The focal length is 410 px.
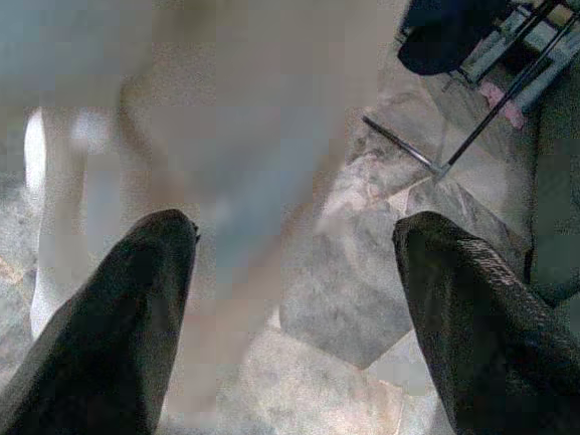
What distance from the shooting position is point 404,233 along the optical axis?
97 millimetres

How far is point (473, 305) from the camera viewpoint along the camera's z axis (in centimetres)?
6.7

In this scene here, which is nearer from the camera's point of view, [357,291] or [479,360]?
[479,360]

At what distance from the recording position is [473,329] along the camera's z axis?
0.066 meters

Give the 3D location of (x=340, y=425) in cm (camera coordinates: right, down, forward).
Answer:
(8.7, 36.0, 70.2)

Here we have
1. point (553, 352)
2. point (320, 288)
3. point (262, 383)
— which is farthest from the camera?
point (320, 288)

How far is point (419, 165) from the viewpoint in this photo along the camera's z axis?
119.2cm

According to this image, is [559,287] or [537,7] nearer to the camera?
[559,287]

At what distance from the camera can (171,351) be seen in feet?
0.258

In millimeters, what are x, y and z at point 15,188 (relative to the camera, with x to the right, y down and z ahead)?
(-504, -53, 727)

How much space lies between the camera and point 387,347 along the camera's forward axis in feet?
2.684

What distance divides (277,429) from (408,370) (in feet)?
0.976

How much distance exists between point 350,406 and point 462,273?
0.738 meters

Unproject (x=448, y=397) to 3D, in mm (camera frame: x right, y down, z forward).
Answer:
(29, 33, 74)

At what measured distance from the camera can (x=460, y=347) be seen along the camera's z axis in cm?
6.9

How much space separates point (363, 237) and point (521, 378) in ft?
2.960

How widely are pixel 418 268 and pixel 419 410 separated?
801 mm

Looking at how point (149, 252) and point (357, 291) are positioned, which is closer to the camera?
point (149, 252)

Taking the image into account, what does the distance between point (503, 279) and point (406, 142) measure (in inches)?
48.39

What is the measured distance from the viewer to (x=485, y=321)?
0.064 m

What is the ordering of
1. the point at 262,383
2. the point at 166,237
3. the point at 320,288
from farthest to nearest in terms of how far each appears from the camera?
1. the point at 320,288
2. the point at 262,383
3. the point at 166,237

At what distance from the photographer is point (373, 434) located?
0.715 metres
